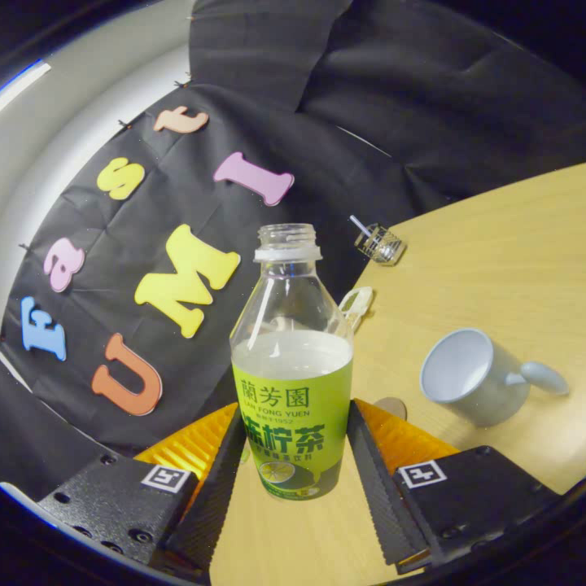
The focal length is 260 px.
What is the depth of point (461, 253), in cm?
39.6
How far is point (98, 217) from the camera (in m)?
0.80
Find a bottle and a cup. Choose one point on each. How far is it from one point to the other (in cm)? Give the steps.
Bottle: pixel (291, 334), depth ≈ 11.0 cm
Cup: pixel (468, 369), depth ≈ 16.5 cm
Gap across the image ≈ 14.9 cm
Depth gap = 16.5 - 11.0 = 5.5 cm
Total distance = √(gap across the image² + depth gap²) = √(14.9² + 5.5²) = 15.9 cm
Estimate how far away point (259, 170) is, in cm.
83.3
